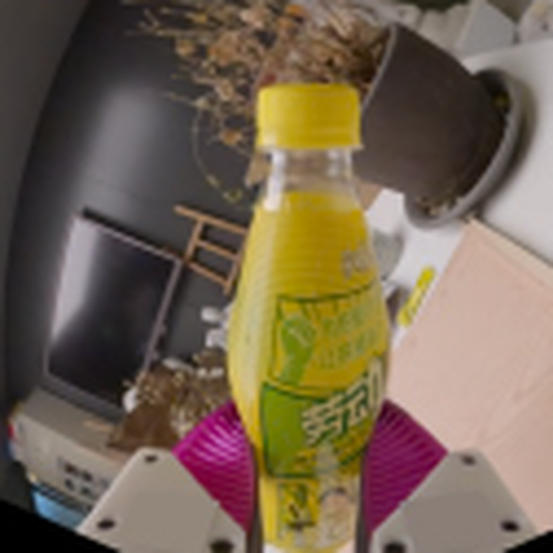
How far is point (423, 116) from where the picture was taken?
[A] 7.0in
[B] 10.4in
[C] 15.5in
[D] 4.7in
C
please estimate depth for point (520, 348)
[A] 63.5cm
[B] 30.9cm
B
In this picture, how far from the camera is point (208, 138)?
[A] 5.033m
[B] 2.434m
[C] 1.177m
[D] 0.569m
B
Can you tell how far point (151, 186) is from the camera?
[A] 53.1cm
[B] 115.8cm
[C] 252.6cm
C
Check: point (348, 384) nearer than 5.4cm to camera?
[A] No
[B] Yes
A
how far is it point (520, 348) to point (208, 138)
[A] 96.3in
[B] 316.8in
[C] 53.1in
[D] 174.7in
A
